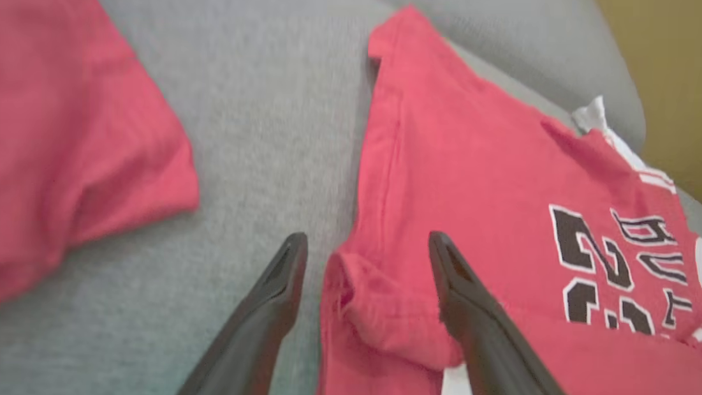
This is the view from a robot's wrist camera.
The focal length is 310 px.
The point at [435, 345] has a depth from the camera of 10.6 centimeters.
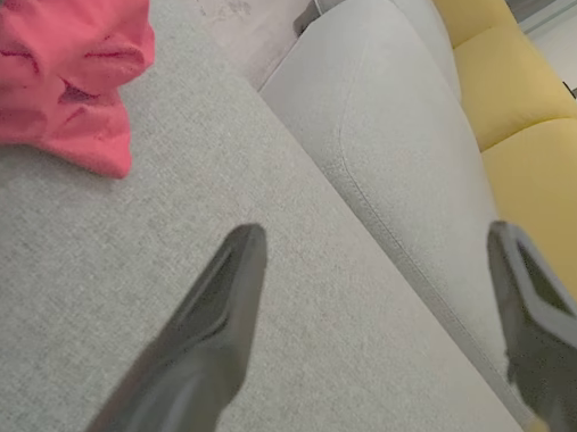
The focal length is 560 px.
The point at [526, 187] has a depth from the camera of 138.0 centimeters.
